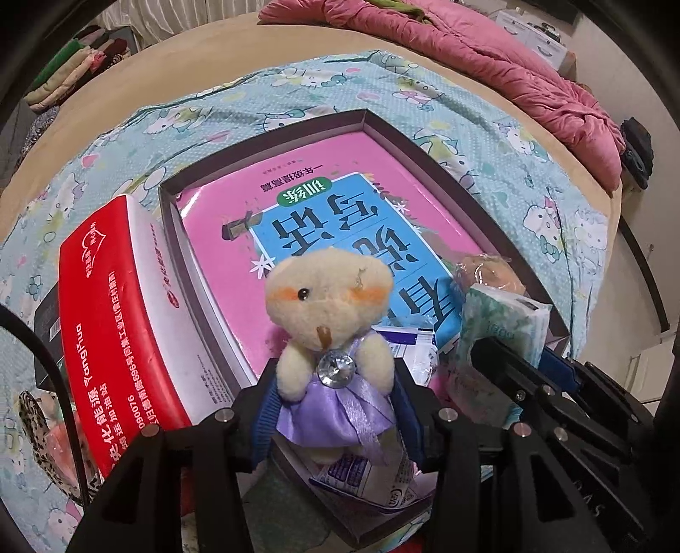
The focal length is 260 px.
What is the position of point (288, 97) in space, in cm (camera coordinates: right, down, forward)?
(-6.9, -28.2, 28.4)

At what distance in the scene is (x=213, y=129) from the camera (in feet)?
0.834

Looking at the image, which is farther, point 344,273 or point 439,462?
point 344,273

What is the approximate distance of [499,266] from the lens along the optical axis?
0.508 feet

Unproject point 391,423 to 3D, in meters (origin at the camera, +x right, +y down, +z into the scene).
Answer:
(0.022, 0.052, 0.098)

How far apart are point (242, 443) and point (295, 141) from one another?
9.97 inches

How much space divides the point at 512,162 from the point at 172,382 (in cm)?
41.0

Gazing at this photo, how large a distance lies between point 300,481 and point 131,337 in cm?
13.0

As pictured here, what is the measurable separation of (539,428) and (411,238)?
0.548 ft

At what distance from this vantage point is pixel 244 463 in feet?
0.202

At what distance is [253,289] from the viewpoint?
176 millimetres

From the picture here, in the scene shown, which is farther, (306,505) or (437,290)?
(437,290)

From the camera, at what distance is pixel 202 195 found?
0.195 metres

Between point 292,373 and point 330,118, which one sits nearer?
point 292,373

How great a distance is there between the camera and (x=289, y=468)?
135 millimetres

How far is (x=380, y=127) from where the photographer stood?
0.229 metres

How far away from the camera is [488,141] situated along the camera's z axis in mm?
270
